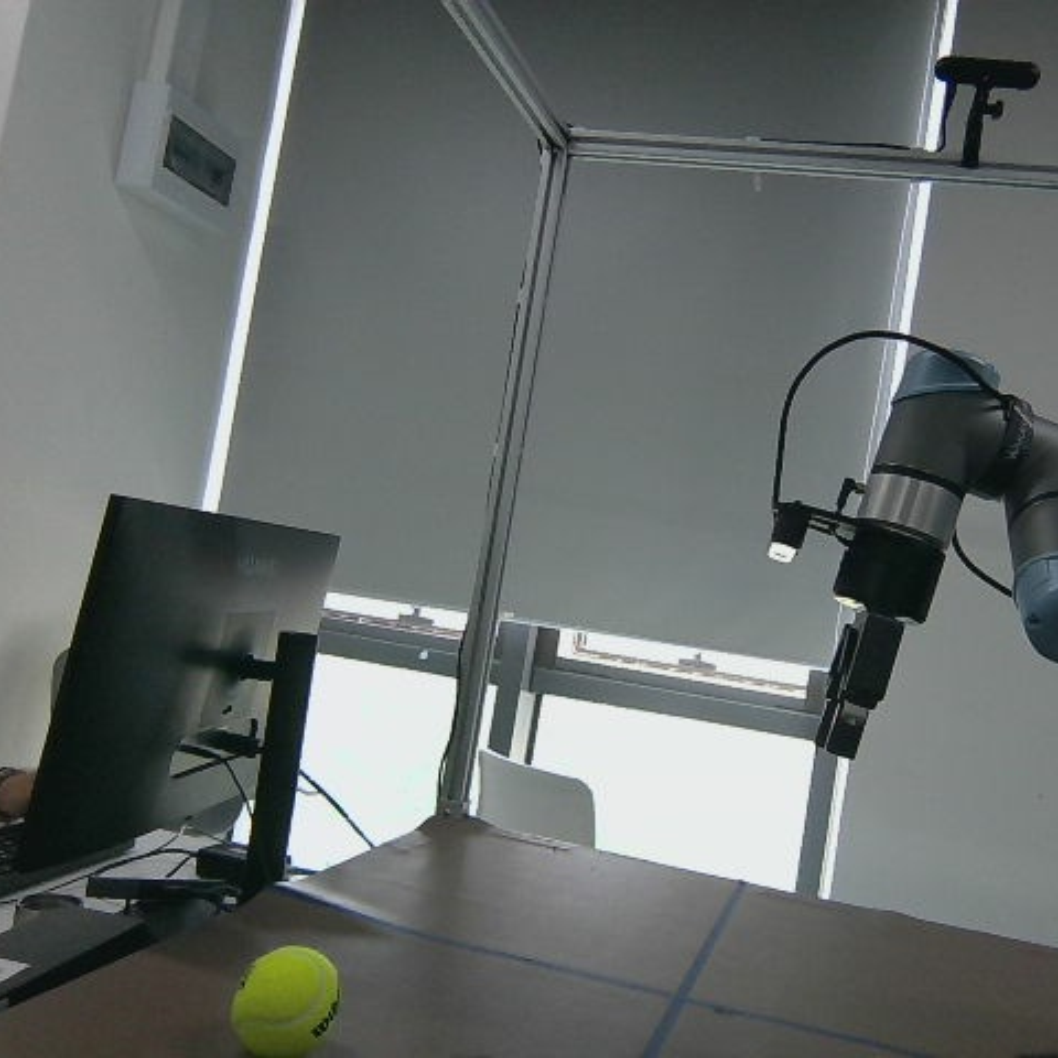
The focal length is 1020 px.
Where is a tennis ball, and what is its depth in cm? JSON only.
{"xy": [285, 1008], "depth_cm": 65.0}
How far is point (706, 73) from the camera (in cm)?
260.2
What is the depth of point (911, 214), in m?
2.519
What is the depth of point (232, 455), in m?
2.719
